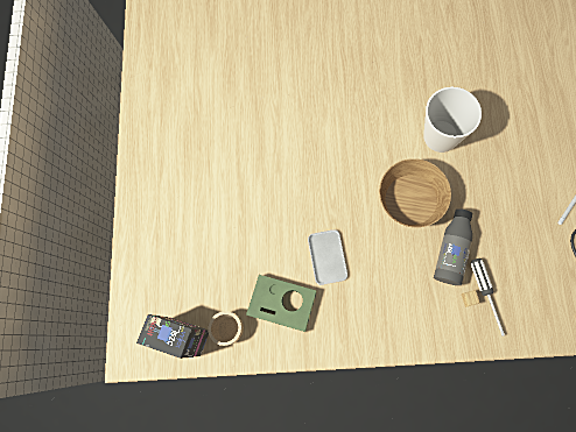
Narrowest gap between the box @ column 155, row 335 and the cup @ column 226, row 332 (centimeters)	0.7
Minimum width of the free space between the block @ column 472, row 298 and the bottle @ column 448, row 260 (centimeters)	1.2
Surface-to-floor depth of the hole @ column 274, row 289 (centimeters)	0.4
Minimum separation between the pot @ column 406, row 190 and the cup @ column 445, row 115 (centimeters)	3.9
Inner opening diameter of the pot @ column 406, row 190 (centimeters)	11.8
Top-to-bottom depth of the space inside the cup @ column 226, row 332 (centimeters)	4.2
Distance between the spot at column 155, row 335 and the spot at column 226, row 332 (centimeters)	14.5
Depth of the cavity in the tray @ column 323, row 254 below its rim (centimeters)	0.8
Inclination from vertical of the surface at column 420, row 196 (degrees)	90
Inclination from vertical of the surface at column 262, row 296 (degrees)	89
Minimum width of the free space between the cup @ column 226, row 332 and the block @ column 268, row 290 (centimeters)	1.1
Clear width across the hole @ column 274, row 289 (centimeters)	1.6
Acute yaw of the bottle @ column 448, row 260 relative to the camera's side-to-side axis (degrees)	72
